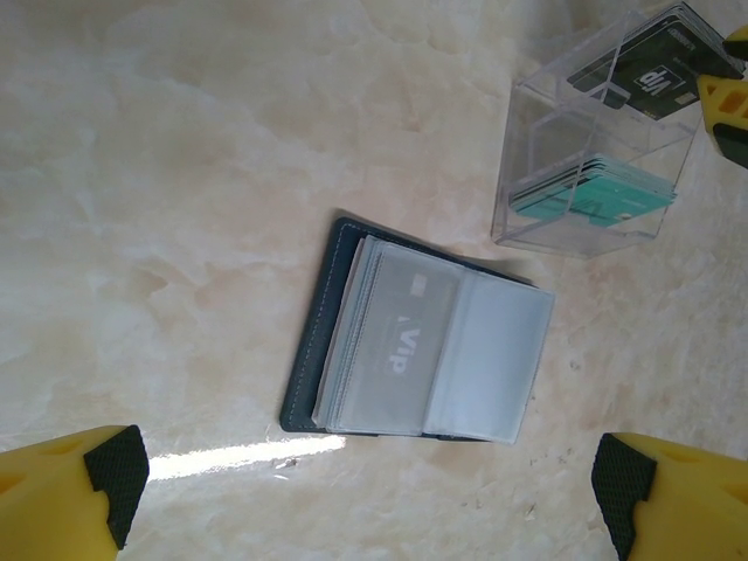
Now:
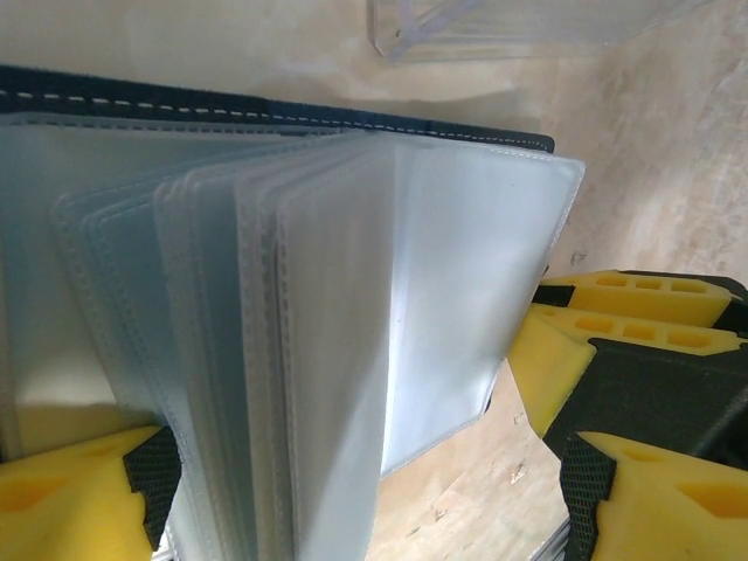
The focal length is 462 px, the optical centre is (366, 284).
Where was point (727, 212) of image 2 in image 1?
[695, 383]
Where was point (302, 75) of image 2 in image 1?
[467, 242]
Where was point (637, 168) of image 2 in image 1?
[613, 326]
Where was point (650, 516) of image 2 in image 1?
on the gripper
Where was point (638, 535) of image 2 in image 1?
on the gripper
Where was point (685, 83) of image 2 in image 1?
[642, 286]
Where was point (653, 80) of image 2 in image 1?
[620, 279]
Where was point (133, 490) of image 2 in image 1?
on the gripper
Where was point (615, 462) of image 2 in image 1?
on the gripper
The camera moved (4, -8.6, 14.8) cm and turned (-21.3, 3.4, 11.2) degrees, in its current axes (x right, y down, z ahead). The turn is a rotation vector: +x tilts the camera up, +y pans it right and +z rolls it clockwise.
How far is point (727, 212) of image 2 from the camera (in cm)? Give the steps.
Match in image 1: (695, 383)
Lens distortion: small
Corrected for the turn = (695, 383) rotated by (21.3, -3.4, -11.2) degrees = (656, 148)
Disparity in x = 656 - 727 = -71 px
Pixels from centre = 656 - 366 = 290 px
Depth = (focal length · move right - pixels from centre · move ahead) / disparity = (462 · 4 - 290 · 14.8) / (-71) = (1848 - 4292) / (-71) = -2444 / (-71) = 34.4 cm
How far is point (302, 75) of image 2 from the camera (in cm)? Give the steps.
Match in image 1: (467, 242)
Lens distortion: small
Corrected for the turn = (467, 242) rotated by (21.3, -3.4, -11.2) degrees = (420, 37)
Disparity in x = 420 - 302 = 118 px
Pixels from centre = 420 - 366 = 54 px
Depth = (focal length · move right - pixels from centre · move ahead) / disparity = (462 · 4 - 54 · 14.8) / 118 = (1848 - 799.2) / 118 = 1048.8 / 118 = 8.9 cm
